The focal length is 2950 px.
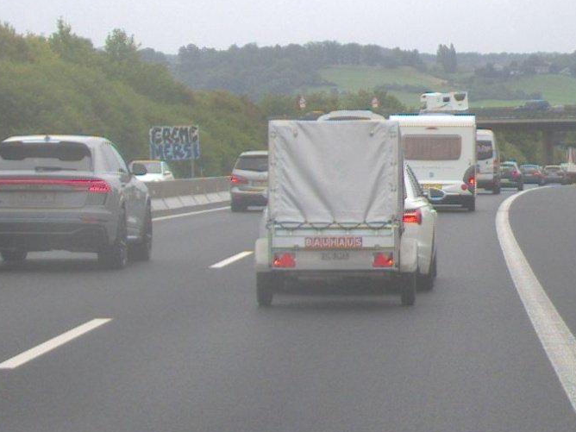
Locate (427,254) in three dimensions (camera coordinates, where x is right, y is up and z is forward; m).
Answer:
(1.42, -0.39, 30.28)

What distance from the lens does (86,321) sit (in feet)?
84.4

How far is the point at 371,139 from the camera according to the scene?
27.6 metres

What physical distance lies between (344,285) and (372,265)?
38 centimetres

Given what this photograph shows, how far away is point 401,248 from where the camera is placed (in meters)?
27.5

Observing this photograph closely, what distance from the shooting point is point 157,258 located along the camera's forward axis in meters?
40.1

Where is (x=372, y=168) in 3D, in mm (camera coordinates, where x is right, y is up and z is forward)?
(789, 437, 27564)

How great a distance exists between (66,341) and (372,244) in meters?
5.07

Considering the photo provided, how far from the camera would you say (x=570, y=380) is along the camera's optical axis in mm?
19560

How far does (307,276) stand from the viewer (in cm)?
2828

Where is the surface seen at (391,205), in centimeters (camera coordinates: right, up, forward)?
(97, 9, 2754)

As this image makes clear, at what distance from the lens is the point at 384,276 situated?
28535 mm

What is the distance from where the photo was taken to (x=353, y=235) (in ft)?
90.4

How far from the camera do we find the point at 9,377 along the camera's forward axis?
19.5 meters
